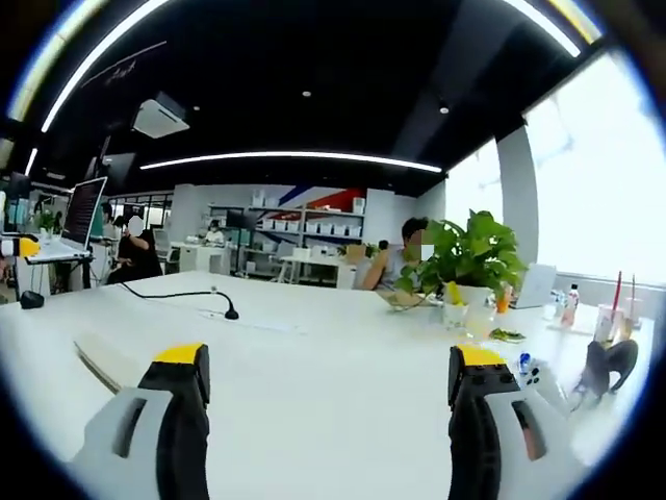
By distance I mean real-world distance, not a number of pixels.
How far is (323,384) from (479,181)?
3.475 meters

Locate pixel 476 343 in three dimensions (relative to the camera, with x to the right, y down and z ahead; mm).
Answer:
(355, 228, 412)

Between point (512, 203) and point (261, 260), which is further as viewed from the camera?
point (261, 260)

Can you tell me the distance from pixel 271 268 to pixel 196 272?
155.75 inches

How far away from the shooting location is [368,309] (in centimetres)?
72.3

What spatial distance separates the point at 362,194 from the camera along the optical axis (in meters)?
5.192

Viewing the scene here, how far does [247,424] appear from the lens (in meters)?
0.169

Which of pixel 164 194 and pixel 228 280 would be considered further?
pixel 164 194

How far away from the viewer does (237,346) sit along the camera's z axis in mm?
356

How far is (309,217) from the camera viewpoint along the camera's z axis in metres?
5.073

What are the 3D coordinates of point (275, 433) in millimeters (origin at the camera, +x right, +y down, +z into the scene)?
(-57, 192, 164)

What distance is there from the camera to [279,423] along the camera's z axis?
182mm

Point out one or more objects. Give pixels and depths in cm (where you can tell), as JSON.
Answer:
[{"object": "potted plant", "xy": [466, 261], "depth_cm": 52.4}, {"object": "plug", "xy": [227, 313], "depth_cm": 49.2}, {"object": "case", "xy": [96, 365]}]

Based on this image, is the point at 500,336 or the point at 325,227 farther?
the point at 325,227

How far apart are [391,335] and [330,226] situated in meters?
4.597

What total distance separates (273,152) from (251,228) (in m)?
1.420

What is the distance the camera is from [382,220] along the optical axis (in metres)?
5.035

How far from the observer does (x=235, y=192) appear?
16.594 feet
